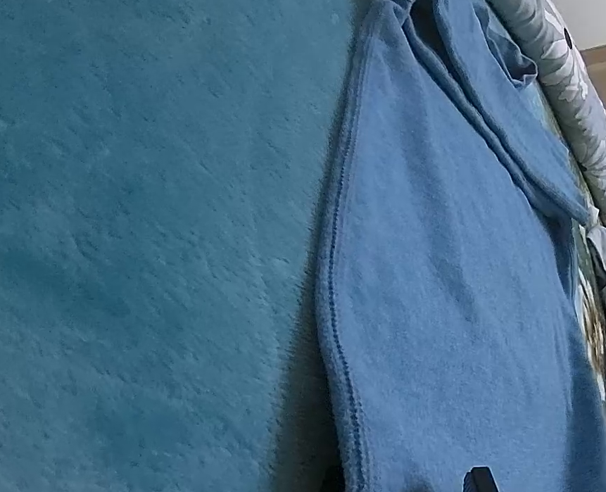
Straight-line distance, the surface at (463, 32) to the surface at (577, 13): 189.3 cm.
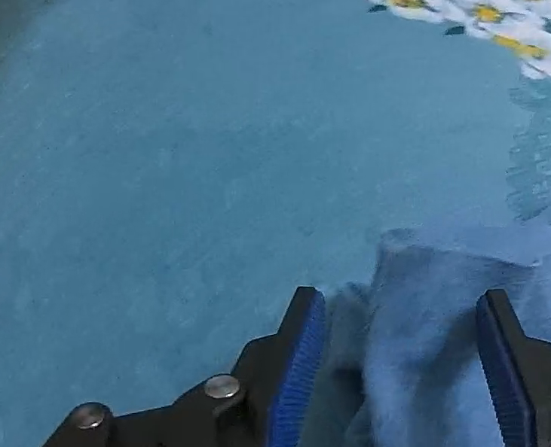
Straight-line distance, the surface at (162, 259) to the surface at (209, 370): 4.5 cm.
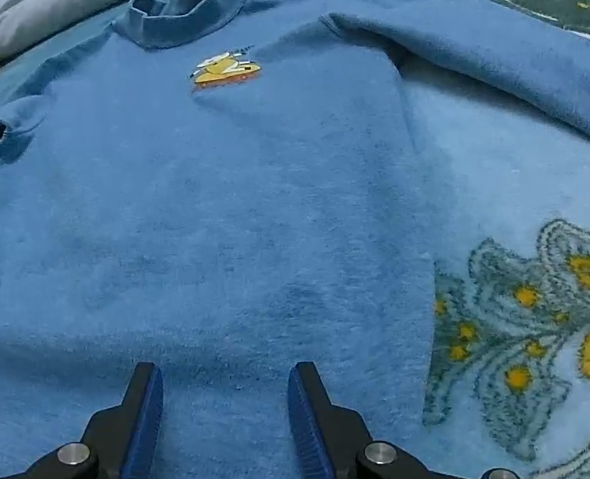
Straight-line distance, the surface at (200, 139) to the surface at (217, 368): 12.8 cm.
